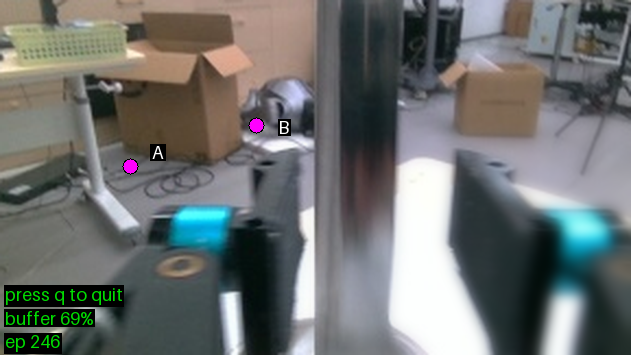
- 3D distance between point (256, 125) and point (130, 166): 0.7 meters
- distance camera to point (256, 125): 2.6 meters
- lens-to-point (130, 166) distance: 2.3 meters
